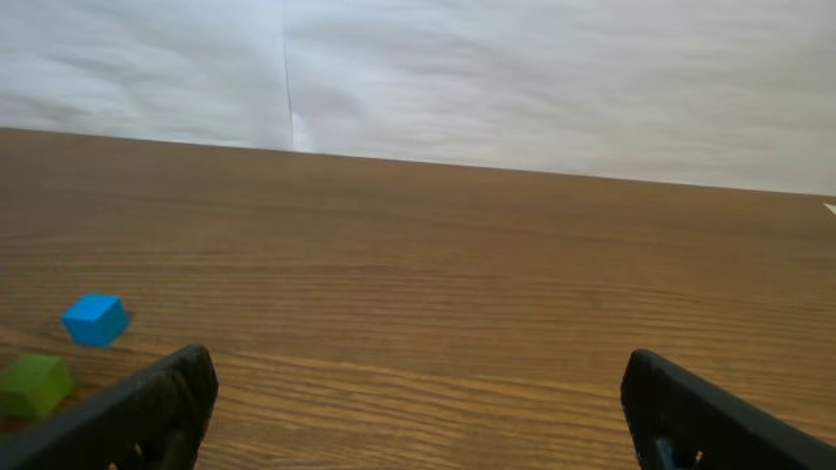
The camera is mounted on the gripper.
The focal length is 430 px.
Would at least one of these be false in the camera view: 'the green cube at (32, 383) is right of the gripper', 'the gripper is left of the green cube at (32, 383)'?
yes

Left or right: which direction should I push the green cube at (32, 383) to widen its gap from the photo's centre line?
left

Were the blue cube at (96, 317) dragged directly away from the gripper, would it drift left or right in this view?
left

